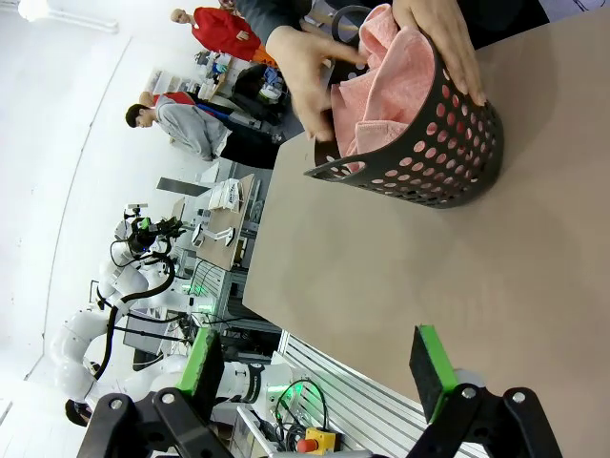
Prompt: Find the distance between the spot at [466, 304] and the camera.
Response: About 43.1cm.

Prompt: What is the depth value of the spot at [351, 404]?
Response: 78.6cm or so.

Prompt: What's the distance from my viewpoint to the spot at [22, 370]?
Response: 288.6cm, roughly.

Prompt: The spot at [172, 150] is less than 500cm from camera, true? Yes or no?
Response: yes

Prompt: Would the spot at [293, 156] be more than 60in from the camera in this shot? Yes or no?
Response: no

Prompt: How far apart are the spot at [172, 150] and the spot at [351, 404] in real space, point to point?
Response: Roughly 394.8cm in a straight line.

